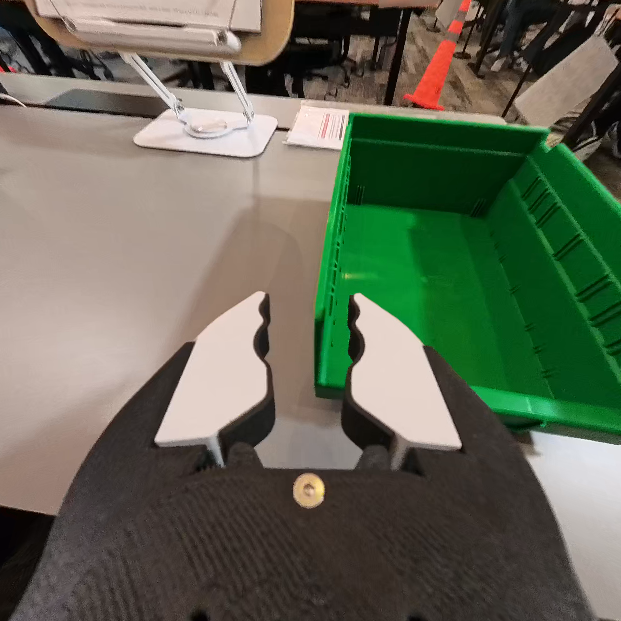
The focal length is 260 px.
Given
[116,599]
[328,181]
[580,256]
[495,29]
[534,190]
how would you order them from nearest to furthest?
[116,599]
[580,256]
[534,190]
[328,181]
[495,29]

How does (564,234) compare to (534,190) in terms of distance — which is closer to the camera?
(564,234)

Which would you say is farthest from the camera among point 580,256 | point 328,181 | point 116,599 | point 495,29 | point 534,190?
point 495,29

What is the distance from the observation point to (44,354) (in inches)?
8.79

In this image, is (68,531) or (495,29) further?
(495,29)

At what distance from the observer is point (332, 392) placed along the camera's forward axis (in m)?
0.173

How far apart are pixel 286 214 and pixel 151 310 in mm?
200

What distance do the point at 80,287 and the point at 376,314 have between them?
12.09 inches

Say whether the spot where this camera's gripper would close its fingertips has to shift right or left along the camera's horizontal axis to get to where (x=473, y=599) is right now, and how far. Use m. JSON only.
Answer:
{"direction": "right", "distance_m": 0.025}

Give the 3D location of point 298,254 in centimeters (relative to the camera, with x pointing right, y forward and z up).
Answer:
(-1.4, 30.3, 6.6)

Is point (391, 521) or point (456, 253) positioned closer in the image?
point (391, 521)

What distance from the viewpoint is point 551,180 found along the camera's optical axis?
0.255 metres

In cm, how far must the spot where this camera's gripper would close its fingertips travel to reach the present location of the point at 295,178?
31.8

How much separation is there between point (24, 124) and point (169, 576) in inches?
30.07

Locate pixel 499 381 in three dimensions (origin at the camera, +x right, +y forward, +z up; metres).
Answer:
(0.159, 0.220, -0.060)

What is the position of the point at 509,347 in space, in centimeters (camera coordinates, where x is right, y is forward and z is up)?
(18.2, 23.9, -3.4)

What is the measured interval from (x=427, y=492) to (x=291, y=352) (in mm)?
185

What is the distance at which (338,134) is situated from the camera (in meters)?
0.491

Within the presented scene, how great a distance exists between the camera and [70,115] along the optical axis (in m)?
0.506

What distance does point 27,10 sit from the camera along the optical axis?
1.425m

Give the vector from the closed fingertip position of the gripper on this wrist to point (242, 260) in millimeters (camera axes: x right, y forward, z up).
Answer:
(-77, 150, 50)

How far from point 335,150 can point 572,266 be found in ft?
1.245

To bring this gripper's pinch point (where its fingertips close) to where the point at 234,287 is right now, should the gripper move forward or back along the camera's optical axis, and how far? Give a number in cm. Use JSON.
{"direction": "forward", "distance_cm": 12.6}

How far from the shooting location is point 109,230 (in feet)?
1.041

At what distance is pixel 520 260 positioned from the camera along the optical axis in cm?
27.2

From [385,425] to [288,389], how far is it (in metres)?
0.154

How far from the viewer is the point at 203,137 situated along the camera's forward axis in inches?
18.02
